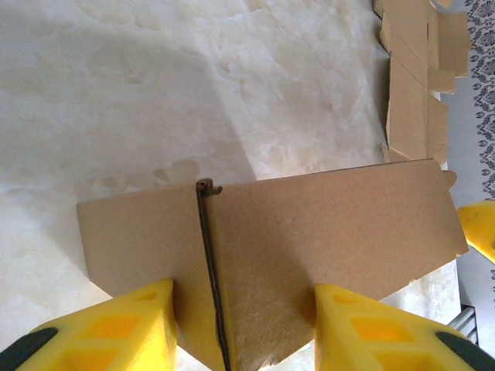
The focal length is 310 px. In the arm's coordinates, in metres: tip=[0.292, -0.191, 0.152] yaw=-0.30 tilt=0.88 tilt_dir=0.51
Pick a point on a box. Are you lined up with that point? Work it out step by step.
Box: at (246, 249)
Where the gripper would land if lowered straight down: (245, 299)
Gap right in the picture ≈ -0.009 m
Gap up in the picture ≈ 0.017 m
Picture right, in the arm's axes = (cos(yaw), sin(yaw)) = (cos(-0.30), sin(-0.30)) = (0.955, -0.296)
Picture up, in the arm's axes = (-sin(yaw), cos(yaw)) = (0.296, 0.955)
Move = gap right * picture right + gap up * picture up = -0.009 * (0.955, -0.296) + 0.017 * (0.296, 0.955) = (-0.004, 0.019) m
Target = tip + move = (0.292, -0.191) + (-0.004, 0.019) = (0.288, -0.172) m
Distance to move = sqrt((-0.004)^2 + 0.019^2) = 0.019 m
Lined up (within 0.02 m)? 0.019 < 0.02, so yes
